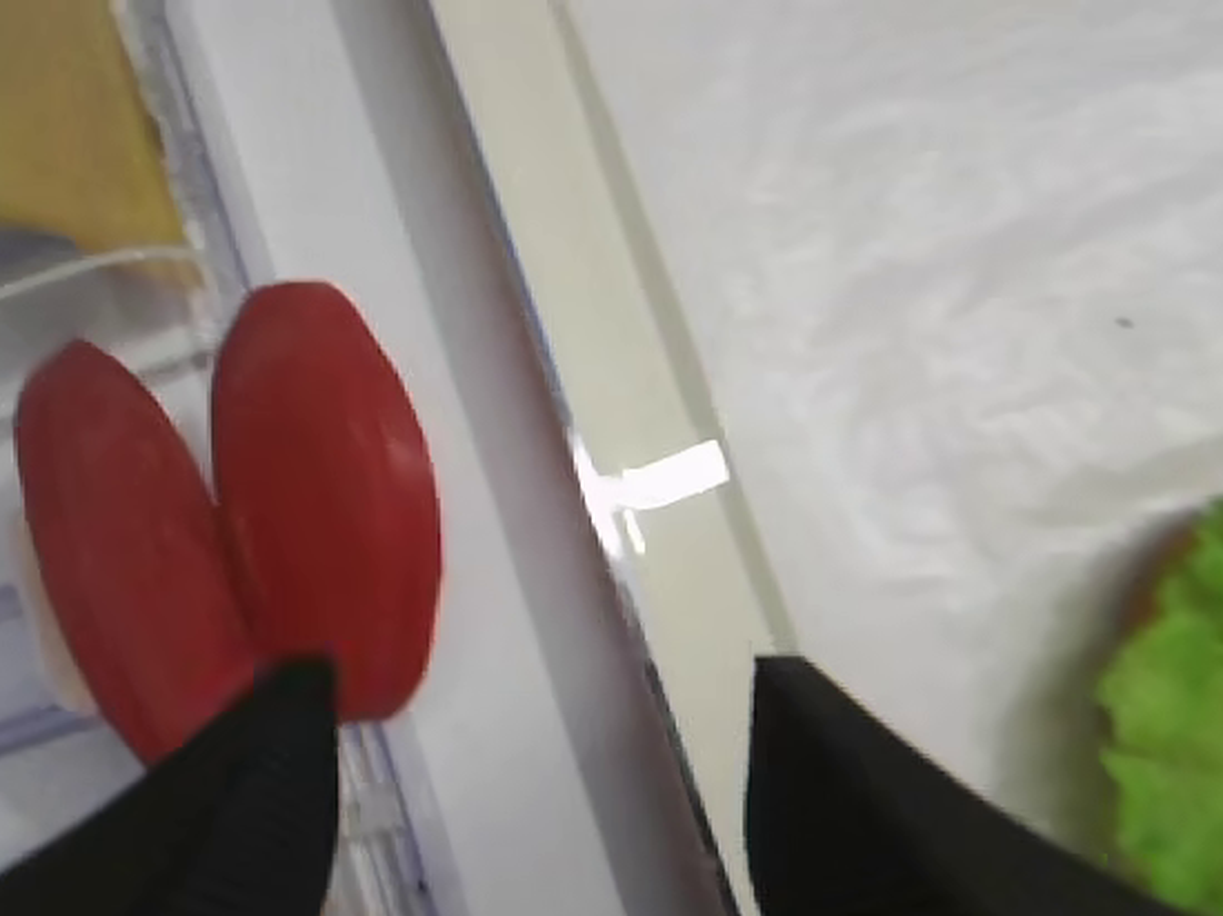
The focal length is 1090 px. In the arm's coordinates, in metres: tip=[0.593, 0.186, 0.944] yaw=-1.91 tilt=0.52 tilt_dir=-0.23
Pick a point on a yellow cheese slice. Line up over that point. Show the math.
Yellow cheese slice: pixel (5, 112)
Where the gripper would land: (573, 687)
Error right in the picture ≈ -0.103 m
Error up in the picture ≈ 0.108 m
Picture right, in the arm's axes = (cos(yaw), sin(yaw)) = (cos(-1.91), sin(-1.91)) = (-0.333, -0.943)
Picture up, in the arm's axes = (-sin(yaw), cos(yaw)) = (0.943, -0.333)
Move = error right * picture right + error up * picture up = -0.103 * (-0.333, -0.943) + 0.108 * (0.943, -0.333) = (0.136, 0.061) m
Target = tip + move = (0.593, 0.186) + (0.136, 0.061) = (0.729, 0.247) m
Length of the move = sqrt(0.136^2 + 0.061^2) = 0.149 m
Lined up before moving (within 0.02 m)? 0.149 >= 0.02, so no
